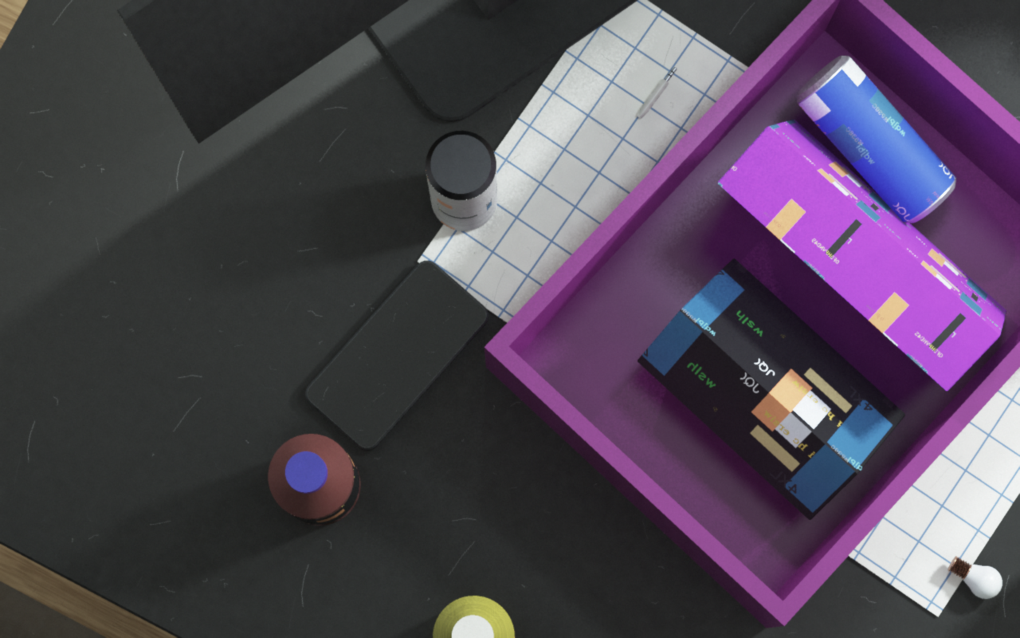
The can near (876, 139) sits 1.8 meters from the camera.
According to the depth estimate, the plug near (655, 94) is 1.8 meters from the camera.
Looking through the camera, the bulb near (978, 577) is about 1.8 meters away.
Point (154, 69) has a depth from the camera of 1.5 meters.
